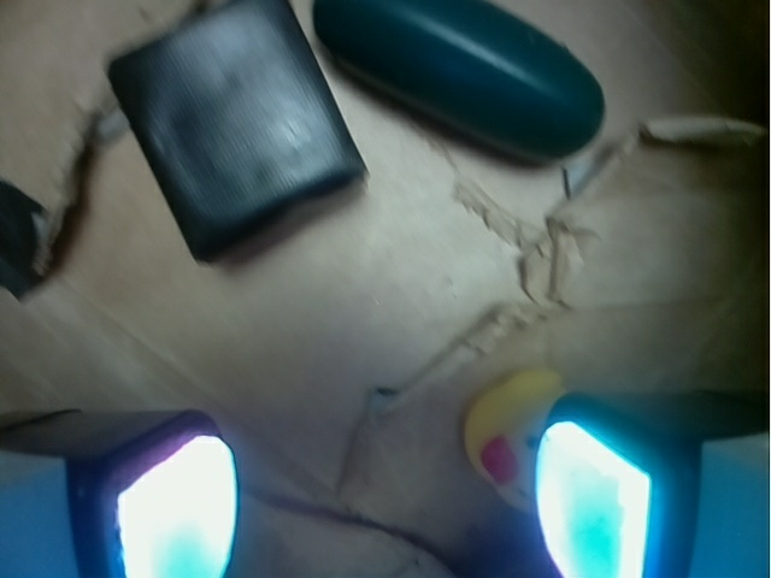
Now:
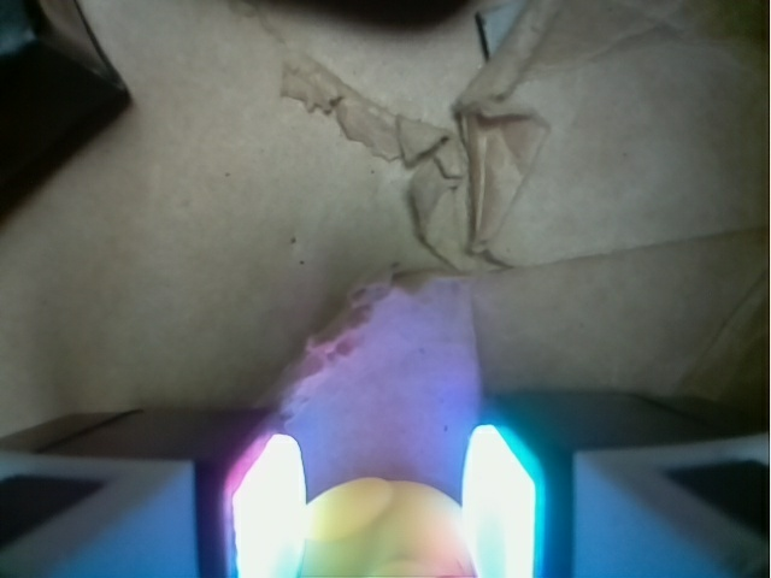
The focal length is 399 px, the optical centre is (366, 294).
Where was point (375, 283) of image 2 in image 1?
[495, 311]
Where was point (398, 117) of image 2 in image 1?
[518, 221]
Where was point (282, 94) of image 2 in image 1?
[454, 200]
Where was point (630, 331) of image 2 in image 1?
[632, 350]
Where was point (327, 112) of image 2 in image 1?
[477, 213]
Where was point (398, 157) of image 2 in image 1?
[515, 243]
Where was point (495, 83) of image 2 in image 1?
[572, 211]
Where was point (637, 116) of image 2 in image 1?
[645, 233]
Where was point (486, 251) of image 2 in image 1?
[560, 300]
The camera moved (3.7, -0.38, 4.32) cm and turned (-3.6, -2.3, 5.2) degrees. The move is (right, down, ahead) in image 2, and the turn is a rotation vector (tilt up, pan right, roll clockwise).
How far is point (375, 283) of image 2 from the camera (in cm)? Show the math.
Same point in image 1: (495, 311)
Lens distortion: small
Without the rotation = (495, 311) rotated by (3.6, 2.3, -5.2) degrees = (513, 273)
Shift in x = 513 - 375 = 138 px
Pixels from centre = 513 - 366 = 147 px
Depth = (focal length * move right - pixels from centre * move ahead) / shift = (399 * 3.7 - 147 * 4.32) / 138 = (1476.3 - 635.04) / 138 = 841.26 / 138 = 6.1 cm
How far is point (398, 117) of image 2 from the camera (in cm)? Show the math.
Same point in image 1: (518, 221)
Lens distortion: small
Without the rotation = (518, 221) rotated by (3.6, 2.3, -5.2) degrees = (530, 179)
Shift in x = 530 - 398 = 132 px
Pixels from centre = 530 - 366 = 164 px
Depth = (focal length * move right - pixels from centre * move ahead) / shift = (399 * 3.7 - 164 * 4.32) / 132 = (1476.3 - 708.48) / 132 = 767.82 / 132 = 5.8 cm
